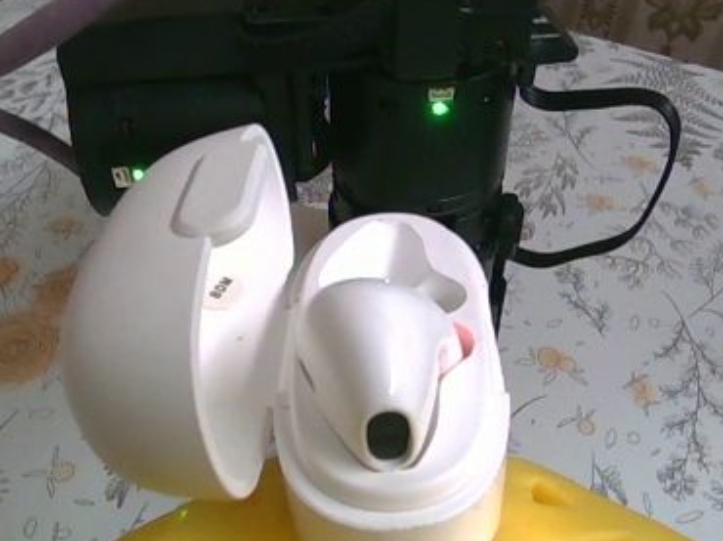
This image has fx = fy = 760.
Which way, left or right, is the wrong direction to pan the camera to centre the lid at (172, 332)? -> right
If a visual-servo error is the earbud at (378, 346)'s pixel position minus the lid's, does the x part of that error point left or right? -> right
